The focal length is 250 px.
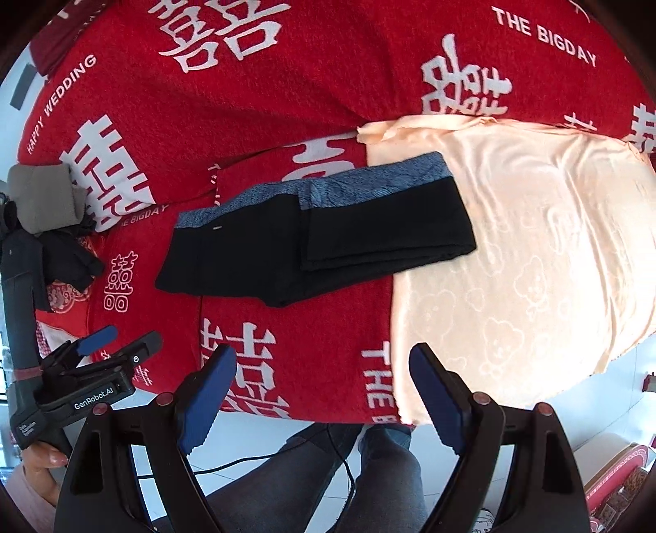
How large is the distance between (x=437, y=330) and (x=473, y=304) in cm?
6.5

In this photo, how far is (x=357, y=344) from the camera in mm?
345

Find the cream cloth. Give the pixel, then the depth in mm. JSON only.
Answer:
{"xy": [533, 245], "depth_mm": 287}

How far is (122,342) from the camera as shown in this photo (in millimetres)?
497

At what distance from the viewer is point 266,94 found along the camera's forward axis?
347 millimetres

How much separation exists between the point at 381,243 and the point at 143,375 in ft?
2.031

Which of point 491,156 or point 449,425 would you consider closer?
point 449,425

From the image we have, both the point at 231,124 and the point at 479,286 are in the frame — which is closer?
the point at 479,286

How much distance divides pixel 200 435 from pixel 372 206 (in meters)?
0.342

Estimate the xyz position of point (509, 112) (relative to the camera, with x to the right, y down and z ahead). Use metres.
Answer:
(0.379, -0.339, 0.319)

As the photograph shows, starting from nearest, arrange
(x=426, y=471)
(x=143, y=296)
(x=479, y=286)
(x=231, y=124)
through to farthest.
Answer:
(x=479, y=286)
(x=231, y=124)
(x=143, y=296)
(x=426, y=471)

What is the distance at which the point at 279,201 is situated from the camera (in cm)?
40.9

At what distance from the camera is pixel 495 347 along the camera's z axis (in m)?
0.286

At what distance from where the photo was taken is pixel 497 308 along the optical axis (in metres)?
0.292

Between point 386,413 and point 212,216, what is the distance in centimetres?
49.1

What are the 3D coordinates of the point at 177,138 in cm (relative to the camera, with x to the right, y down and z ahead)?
(-31.7, -31.1, 42.6)

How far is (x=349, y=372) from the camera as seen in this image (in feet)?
1.129

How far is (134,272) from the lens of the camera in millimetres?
552
